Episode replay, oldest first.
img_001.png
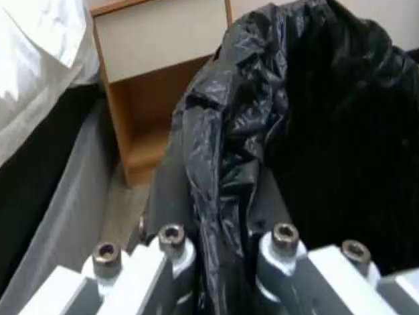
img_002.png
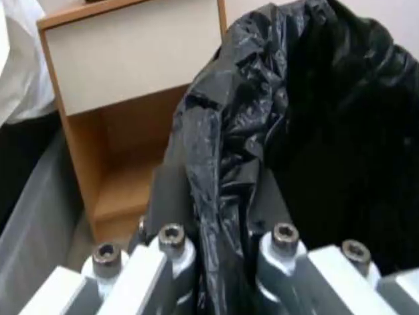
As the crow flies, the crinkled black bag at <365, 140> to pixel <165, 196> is 156 millimeters.
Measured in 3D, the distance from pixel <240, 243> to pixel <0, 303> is 530 millimeters.
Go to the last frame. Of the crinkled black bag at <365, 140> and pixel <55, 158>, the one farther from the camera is pixel <55, 158>.
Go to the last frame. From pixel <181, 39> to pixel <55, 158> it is 407 millimeters.
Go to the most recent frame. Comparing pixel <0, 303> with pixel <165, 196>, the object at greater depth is pixel <0, 303>.
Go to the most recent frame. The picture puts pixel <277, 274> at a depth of 84 millimeters.
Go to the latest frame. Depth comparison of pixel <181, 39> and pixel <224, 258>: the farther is pixel <181, 39>.
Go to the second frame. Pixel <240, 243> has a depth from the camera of 94 millimeters.
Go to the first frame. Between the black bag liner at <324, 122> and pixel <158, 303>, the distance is 155 millimeters.
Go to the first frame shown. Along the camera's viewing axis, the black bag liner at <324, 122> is 200 millimeters out.
